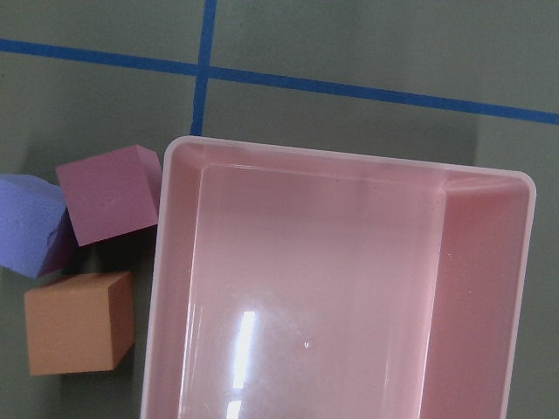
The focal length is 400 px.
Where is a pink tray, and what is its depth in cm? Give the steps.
Position in the image: (350, 163)
Opposite edges: (153, 276), (519, 311)
Size in pixels = √((519 - 153)² + (311 - 276)²) = 368 px
True size ≈ 25.1 cm
Depth = focal length × true size / size in pixels = 400 × 25.1 / 368 = 27.3 cm
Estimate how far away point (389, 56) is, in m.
0.362
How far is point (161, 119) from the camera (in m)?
0.350
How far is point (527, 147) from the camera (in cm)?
37.7
